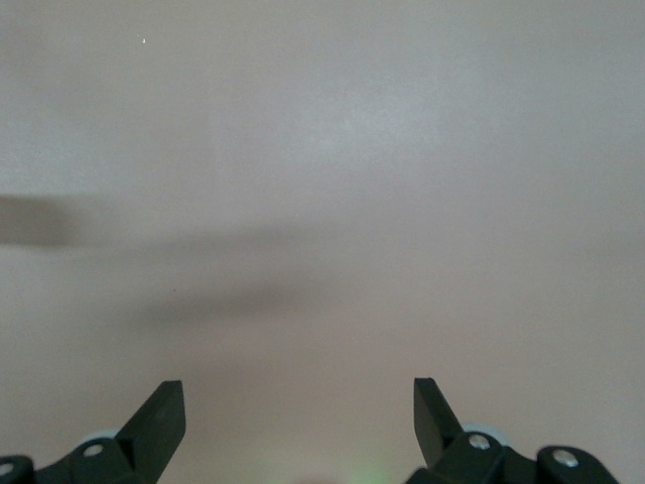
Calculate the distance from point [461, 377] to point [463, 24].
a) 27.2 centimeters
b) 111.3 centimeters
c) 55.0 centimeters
c) 55.0 centimeters
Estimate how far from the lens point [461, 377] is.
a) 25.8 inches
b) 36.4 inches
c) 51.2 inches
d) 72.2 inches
a) 25.8 inches
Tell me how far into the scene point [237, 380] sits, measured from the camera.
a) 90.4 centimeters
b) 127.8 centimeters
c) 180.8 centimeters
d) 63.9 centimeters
d) 63.9 centimeters
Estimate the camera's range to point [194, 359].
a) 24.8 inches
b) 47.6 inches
a) 24.8 inches
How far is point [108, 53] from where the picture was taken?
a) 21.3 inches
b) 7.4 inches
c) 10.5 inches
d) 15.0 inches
a) 21.3 inches
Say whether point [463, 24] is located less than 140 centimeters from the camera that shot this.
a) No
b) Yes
b) Yes
